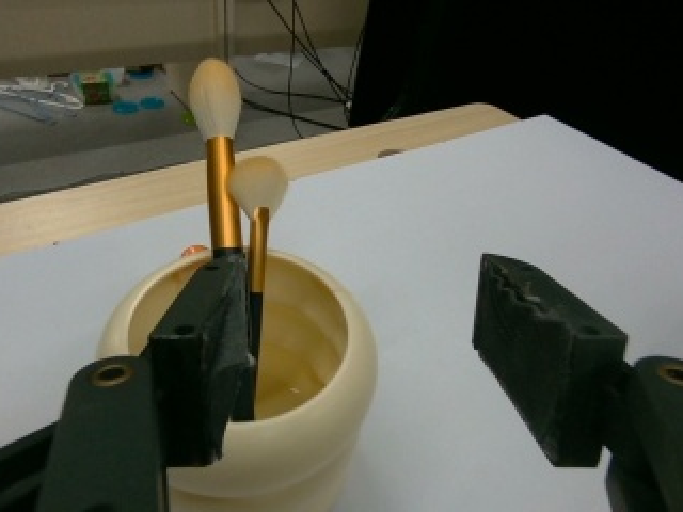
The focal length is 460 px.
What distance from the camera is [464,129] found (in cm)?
61.3

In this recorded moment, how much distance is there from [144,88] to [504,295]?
88.81 inches

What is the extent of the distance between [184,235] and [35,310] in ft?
0.361

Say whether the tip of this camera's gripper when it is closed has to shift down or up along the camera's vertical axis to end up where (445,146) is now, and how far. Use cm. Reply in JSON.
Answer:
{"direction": "up", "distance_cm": 13.0}

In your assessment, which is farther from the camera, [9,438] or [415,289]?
[415,289]

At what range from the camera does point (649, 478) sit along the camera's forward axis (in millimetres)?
64

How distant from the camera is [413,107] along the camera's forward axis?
4.914 feet

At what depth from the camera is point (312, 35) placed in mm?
1702

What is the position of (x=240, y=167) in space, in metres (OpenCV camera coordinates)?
(-0.040, -0.035, 0.183)

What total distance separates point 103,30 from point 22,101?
29.44 inches

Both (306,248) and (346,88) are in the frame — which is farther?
(346,88)

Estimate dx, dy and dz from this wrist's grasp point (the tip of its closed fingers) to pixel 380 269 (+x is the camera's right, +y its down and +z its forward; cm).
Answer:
(2.3, 0.3, 23.6)

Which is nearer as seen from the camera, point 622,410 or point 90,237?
point 622,410

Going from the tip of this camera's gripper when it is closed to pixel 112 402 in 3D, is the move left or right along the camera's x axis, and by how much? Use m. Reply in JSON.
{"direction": "left", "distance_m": 0.036}

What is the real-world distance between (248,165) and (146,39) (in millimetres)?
1475

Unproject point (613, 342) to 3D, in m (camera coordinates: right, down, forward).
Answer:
(0.041, 0.013, 0.070)

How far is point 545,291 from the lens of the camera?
0.087m

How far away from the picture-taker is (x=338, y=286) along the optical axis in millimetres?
192

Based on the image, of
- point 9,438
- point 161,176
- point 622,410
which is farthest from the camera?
point 161,176

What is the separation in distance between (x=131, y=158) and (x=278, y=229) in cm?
144.5

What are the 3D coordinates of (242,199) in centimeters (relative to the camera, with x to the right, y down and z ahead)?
(-4.0, -2.2, 18.3)

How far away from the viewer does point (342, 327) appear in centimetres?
18.1

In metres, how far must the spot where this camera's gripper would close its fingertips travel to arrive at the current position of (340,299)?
0.072

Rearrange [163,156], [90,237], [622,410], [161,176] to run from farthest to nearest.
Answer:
1. [163,156]
2. [161,176]
3. [90,237]
4. [622,410]

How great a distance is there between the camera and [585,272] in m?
0.385

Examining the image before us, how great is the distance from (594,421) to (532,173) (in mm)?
472

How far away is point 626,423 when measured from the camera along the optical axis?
6.9cm
